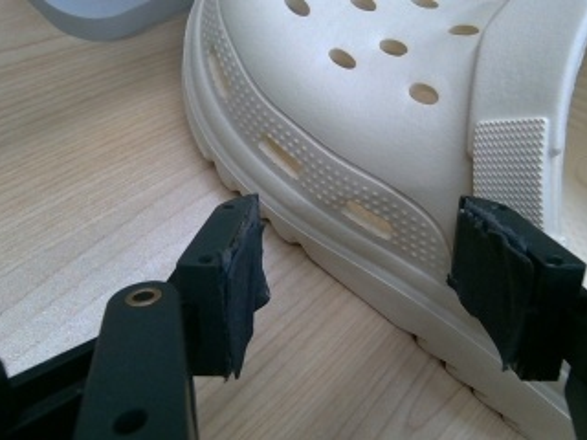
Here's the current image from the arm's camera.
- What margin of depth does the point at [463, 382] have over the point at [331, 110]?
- Approx. 3.0 cm
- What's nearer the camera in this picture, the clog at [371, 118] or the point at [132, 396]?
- The point at [132, 396]
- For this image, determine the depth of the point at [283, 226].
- Approx. 15.2 cm
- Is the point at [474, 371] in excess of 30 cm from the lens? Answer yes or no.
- No
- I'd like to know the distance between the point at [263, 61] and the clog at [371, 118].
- Approx. 4.0 cm
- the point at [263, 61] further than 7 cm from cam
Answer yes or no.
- Yes
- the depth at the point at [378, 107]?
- Approx. 11.6 cm
